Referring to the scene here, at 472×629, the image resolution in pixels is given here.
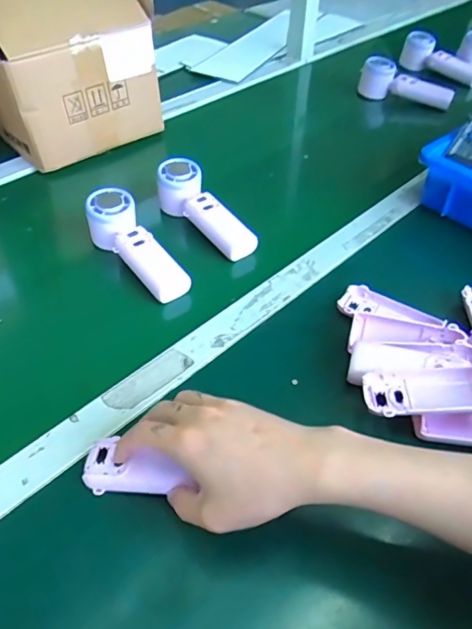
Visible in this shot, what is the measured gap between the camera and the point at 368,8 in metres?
1.351

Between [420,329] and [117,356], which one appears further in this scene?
[117,356]

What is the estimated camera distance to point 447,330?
47.6 centimetres

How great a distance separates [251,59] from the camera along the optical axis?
101.8 centimetres

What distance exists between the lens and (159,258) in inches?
21.97

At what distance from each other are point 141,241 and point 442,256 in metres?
0.384

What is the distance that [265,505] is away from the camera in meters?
0.318

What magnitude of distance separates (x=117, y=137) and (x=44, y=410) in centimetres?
52.1

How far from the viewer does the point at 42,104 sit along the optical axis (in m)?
0.658

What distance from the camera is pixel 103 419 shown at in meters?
0.439

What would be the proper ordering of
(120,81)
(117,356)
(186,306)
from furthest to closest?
(117,356), (120,81), (186,306)

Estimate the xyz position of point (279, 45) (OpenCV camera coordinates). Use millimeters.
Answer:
(92, -571, 1060)

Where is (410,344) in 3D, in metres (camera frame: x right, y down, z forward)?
(0.169, 0.029, 0.483)

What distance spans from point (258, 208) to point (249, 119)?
19.7 centimetres

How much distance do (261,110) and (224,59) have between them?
0.131 m

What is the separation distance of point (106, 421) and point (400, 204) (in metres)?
0.475

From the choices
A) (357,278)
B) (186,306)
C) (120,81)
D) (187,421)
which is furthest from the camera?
(120,81)

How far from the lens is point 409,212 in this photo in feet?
2.181

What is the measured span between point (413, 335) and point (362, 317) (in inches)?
2.05

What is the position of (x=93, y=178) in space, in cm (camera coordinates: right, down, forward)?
(-22.1, -21.2, 77.7)

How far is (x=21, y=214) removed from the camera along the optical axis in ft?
2.381

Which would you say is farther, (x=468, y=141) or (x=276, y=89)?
(x=276, y=89)

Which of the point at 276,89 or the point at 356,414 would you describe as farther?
the point at 276,89
